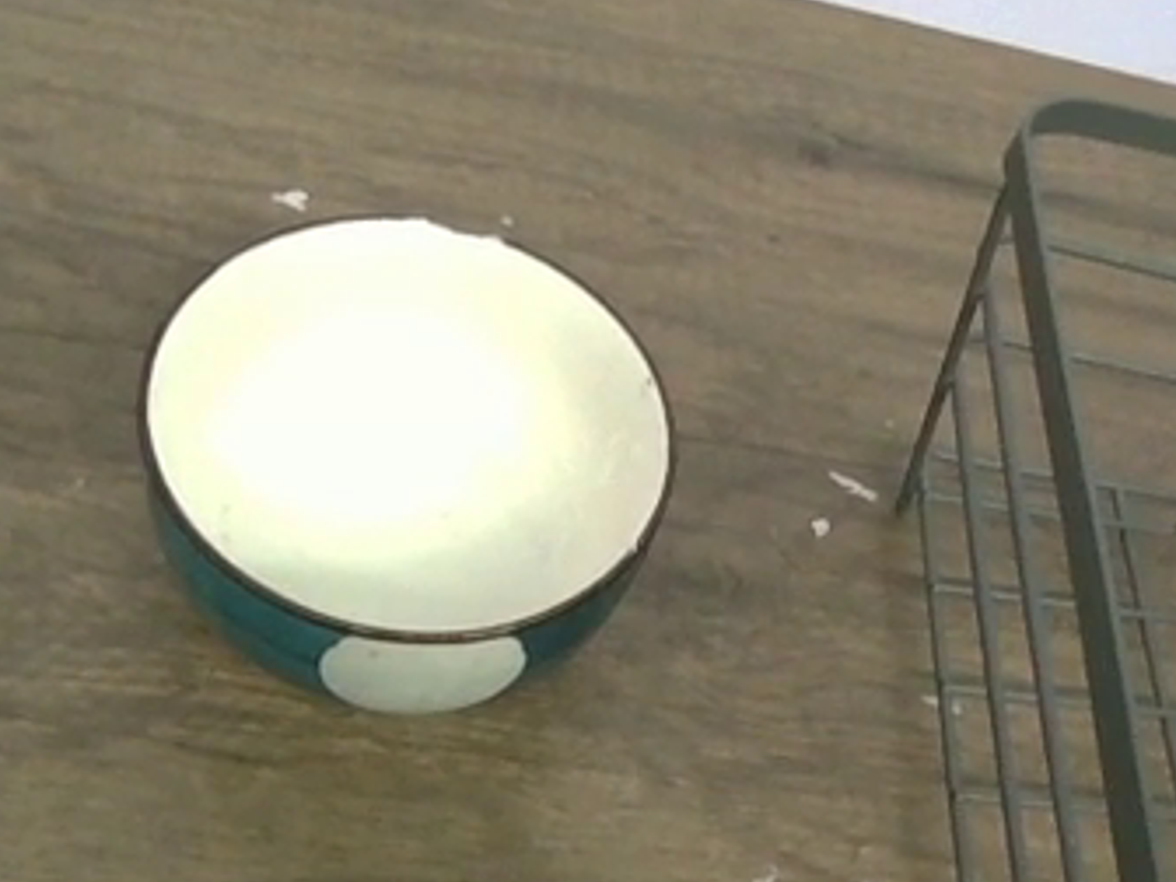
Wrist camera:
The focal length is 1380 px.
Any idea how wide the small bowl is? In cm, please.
~10.9 centimetres
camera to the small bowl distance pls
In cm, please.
~34.0 centimetres
